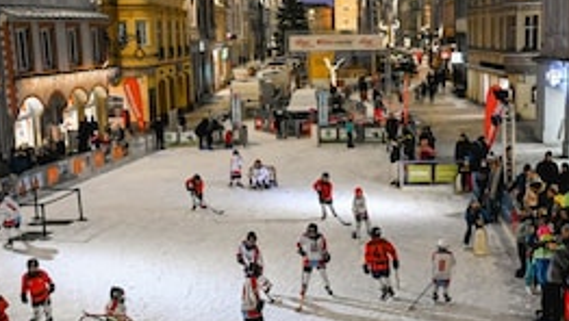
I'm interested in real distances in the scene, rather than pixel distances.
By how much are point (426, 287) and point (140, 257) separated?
7.39 m

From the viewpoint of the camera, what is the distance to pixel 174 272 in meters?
17.2

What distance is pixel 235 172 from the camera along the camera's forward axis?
26.7 metres

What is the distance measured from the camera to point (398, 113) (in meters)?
43.8

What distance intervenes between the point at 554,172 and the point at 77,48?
25.1m

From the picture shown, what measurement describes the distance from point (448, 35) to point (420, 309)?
182ft

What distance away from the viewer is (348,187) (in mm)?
25647

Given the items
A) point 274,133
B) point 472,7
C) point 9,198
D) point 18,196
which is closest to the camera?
point 9,198

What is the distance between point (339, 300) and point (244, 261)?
8.07ft

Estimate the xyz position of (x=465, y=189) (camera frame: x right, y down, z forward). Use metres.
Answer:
(6.21, 1.00, 24.32)

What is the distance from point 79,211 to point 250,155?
11369 millimetres

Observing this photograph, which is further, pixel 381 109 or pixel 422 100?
pixel 422 100

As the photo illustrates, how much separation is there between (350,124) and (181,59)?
19.4 meters

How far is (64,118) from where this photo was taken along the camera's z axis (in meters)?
35.8

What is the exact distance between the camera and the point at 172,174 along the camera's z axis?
2954cm

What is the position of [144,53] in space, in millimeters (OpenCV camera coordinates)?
(-8075, -6284, 42919)

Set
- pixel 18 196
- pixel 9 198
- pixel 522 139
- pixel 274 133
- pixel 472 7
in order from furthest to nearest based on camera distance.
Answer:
pixel 472 7 → pixel 274 133 → pixel 522 139 → pixel 18 196 → pixel 9 198

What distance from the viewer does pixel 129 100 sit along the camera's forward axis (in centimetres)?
4042

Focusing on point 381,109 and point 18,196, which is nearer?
point 18,196

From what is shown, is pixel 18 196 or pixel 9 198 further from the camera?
pixel 18 196

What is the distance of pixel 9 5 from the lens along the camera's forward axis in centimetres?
3141

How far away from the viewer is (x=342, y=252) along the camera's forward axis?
18.1 m

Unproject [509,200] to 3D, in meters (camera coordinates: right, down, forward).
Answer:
(6.34, 1.13, 19.98)
